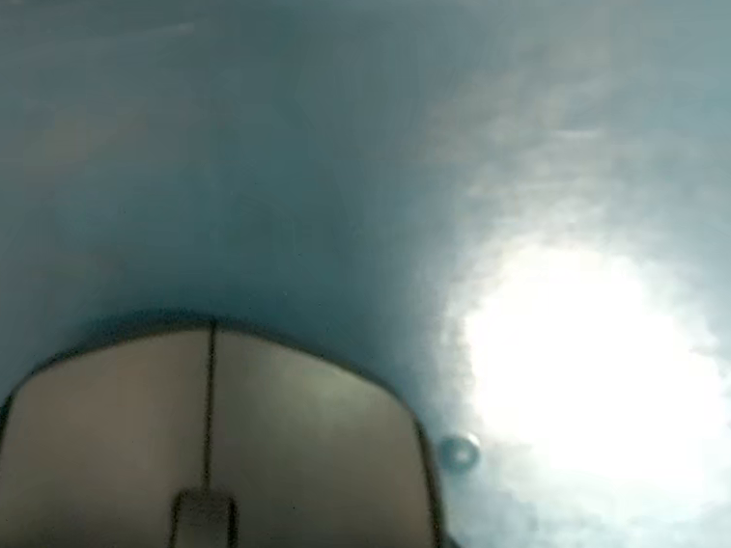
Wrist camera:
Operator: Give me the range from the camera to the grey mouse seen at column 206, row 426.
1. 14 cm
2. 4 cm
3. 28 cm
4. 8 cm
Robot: 4
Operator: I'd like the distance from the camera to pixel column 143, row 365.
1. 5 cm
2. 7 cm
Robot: 2
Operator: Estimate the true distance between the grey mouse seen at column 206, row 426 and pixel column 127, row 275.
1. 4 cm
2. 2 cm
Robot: 2
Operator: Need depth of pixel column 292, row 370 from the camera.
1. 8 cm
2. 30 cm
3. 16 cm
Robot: 1
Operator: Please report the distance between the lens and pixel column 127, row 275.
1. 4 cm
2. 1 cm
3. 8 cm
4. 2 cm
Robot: 3
